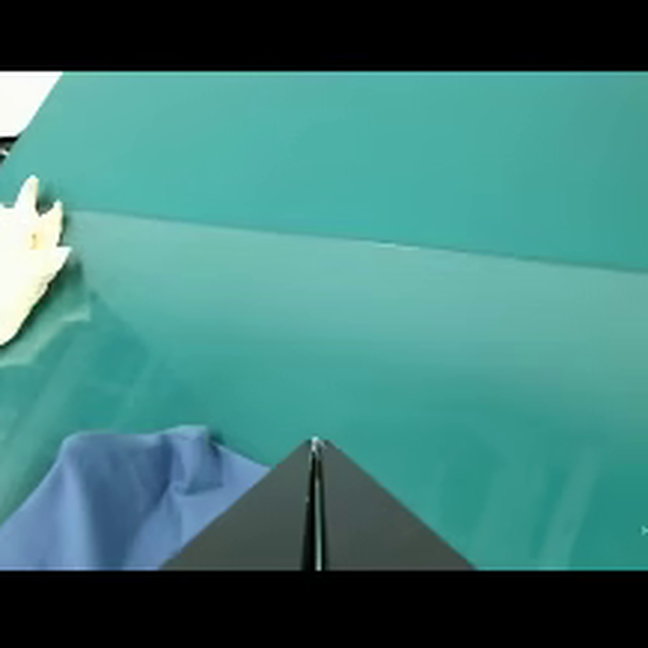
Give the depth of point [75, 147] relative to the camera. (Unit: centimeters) 101.1
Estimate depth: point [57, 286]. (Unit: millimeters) 862
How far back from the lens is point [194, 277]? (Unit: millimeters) 807
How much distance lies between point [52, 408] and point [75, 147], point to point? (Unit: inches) 17.5
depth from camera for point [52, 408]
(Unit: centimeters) 75.7
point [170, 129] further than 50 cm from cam Yes.
